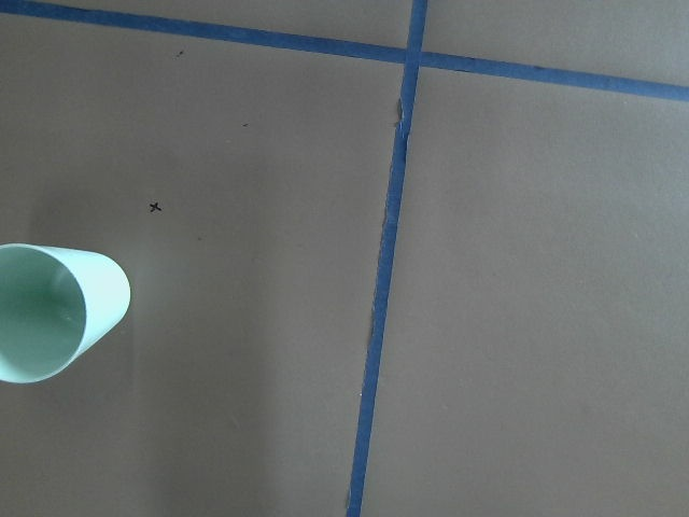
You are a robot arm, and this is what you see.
[request] From where this photo was taken, how far away is the spot at x=19, y=173?
A. 84.6 cm B. 53.9 cm C. 21.8 cm D. 34.3 cm
[reply] D. 34.3 cm
[request] From where this photo was taken, how far away is the spot at x=452, y=127?
A. 80.6 cm B. 53.0 cm C. 34.8 cm D. 22.9 cm
[reply] C. 34.8 cm
[request] From where this photo was taken, how far away is the spot at x=202, y=229?
A. 34.9 cm B. 72.0 cm C. 16.9 cm
[reply] A. 34.9 cm
[request] From where this photo was taken, how far away is the spot at x=123, y=372?
A. 35.5 cm B. 140.2 cm C. 17.8 cm D. 70.5 cm
[reply] A. 35.5 cm
[request] From where this photo was taken, how far away is the spot at x=481, y=42?
A. 74.9 cm B. 15.9 cm C. 34.5 cm
[reply] C. 34.5 cm
[request] From where this photo was taken, how far away is the spot at x=166, y=116?
A. 16.8 cm B. 4.0 cm C. 8.2 cm D. 34.3 cm
[reply] D. 34.3 cm
